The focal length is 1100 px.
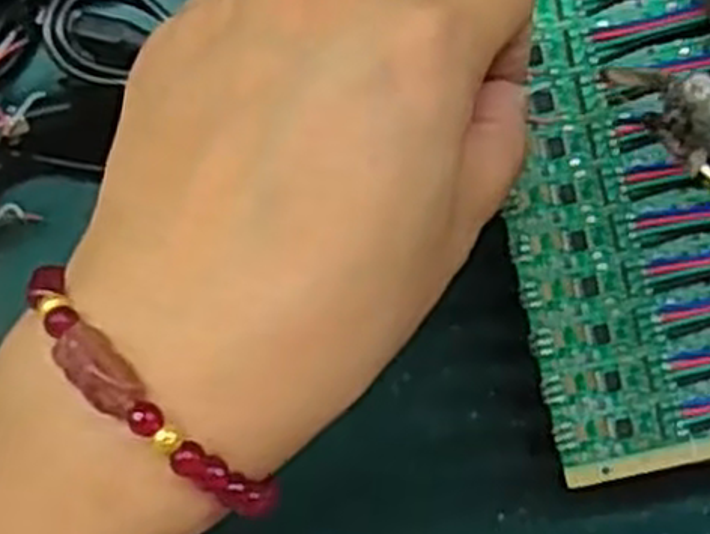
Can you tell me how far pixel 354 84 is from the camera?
0.199 m

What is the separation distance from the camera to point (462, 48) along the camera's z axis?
0.678ft

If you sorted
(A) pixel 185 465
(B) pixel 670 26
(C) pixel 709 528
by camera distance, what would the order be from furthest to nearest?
1. (C) pixel 709 528
2. (B) pixel 670 26
3. (A) pixel 185 465

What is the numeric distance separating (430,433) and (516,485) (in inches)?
1.10

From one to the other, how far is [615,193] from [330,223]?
10.6 centimetres

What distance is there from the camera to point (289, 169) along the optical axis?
19.7 centimetres

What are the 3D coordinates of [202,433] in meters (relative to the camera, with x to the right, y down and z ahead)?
(-0.026, 0.029, 0.192)

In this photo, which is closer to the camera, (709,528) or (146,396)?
(146,396)

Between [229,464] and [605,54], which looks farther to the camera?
[605,54]

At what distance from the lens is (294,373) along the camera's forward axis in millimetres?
196

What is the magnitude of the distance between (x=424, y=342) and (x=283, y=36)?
12.7 cm

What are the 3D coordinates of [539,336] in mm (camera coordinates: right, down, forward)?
(46, 17, 276)

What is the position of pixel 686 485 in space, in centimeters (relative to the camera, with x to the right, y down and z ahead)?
(9.2, 6.0, 30.4)

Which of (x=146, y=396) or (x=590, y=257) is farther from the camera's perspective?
(x=590, y=257)

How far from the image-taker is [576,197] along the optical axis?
27.4 cm

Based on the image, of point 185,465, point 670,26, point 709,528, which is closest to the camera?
point 185,465

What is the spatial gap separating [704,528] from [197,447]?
6.78 inches

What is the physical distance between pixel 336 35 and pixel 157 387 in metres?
0.071

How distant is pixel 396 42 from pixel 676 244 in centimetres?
10.9

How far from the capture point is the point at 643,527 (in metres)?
0.306

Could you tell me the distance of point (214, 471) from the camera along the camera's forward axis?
19.3cm

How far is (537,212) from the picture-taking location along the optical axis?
276mm

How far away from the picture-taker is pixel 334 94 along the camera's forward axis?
19.9 cm
